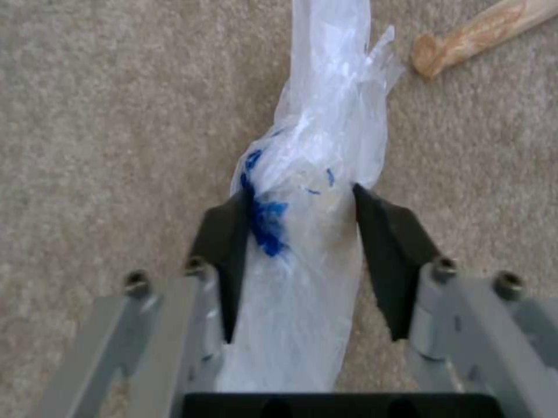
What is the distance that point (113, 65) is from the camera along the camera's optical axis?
174mm

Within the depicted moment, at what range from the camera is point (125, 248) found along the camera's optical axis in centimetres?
16.5

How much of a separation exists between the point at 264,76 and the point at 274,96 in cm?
1.1

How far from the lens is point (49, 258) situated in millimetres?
162

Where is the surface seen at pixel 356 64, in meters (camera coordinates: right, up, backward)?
(0.038, 0.054, -0.139)

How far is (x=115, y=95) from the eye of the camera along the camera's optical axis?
0.173 metres

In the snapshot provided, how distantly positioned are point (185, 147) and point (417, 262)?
138 mm

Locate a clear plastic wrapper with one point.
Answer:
(317, 191)

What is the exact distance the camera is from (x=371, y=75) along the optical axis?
0.481 ft

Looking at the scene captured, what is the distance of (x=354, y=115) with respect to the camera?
14.2cm

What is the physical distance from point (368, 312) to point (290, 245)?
70 mm

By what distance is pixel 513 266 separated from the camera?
6.71 inches

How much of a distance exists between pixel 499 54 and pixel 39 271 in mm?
298

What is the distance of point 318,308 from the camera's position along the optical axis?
13.9 centimetres

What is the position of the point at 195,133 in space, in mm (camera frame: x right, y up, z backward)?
(-52, 35, -173)

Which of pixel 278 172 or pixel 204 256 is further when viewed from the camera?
pixel 278 172

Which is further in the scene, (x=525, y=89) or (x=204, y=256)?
(x=525, y=89)
